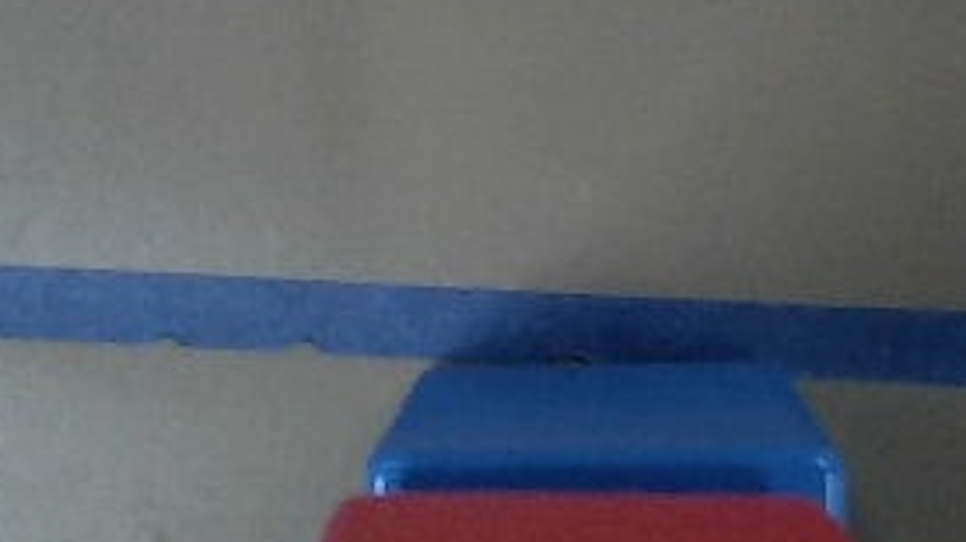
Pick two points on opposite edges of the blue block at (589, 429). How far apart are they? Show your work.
True span ≈ 4.9 cm
Endpoints: (396, 418), (829, 444)
Span in the image = sqrt((829 - 396)^2 + (444 - 418)^2) = 434 px
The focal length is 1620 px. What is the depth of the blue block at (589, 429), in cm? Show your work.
Distance from the camera = focal length * true span / span in the image = 1620 * 4.9 / 434 = 18.3 cm
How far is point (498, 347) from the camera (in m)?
0.214
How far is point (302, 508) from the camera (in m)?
0.222
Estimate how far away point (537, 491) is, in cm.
16.8
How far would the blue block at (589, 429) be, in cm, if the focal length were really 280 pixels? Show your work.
Distance from the camera = focal length * true span / span in the image = 280 * 4.9 / 434 = 3.2 cm
